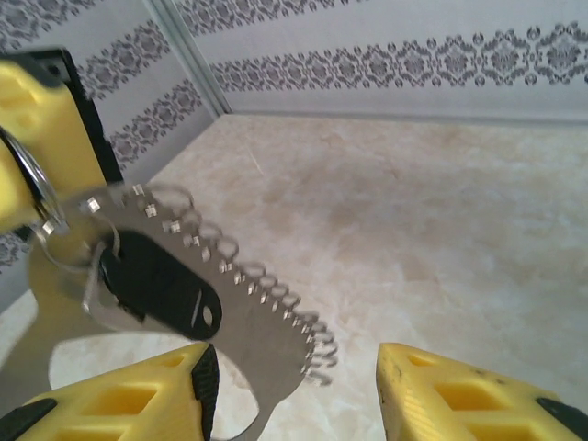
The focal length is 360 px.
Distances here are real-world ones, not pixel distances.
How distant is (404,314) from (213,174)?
1.501ft

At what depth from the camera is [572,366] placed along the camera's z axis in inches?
10.36

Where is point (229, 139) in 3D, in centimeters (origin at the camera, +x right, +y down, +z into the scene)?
(-13.6, -17.8, 75.6)

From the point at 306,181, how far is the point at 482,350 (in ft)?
1.095

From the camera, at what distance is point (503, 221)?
0.369 m

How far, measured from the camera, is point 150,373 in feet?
0.244

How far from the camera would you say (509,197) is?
1.268 ft

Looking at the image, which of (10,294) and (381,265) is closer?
(381,265)

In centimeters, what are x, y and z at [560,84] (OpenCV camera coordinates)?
(31.9, -16.7, 42.7)

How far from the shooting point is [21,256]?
2.190ft

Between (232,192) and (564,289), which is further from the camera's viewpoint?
(232,192)

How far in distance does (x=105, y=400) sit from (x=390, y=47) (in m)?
0.571

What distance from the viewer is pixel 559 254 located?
1.061 feet

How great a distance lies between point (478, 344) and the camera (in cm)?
29.8

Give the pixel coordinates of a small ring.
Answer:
[46,231]

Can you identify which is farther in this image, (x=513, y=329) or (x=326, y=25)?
(x=326, y=25)

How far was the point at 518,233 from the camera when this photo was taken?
353 mm

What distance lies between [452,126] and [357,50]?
191 millimetres
